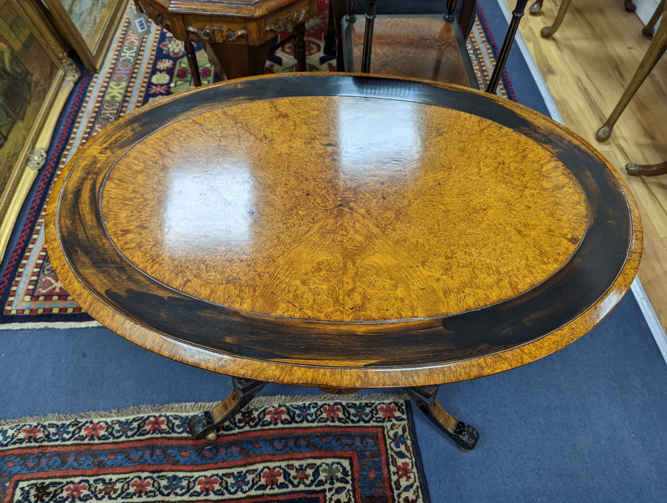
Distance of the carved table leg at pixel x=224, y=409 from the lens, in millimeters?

1303

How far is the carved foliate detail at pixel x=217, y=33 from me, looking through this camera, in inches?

61

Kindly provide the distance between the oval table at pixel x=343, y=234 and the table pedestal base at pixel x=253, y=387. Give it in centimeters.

45

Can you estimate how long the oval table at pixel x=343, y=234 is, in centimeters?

111

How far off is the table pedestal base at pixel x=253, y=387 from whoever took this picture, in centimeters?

126

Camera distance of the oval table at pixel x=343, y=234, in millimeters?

1045

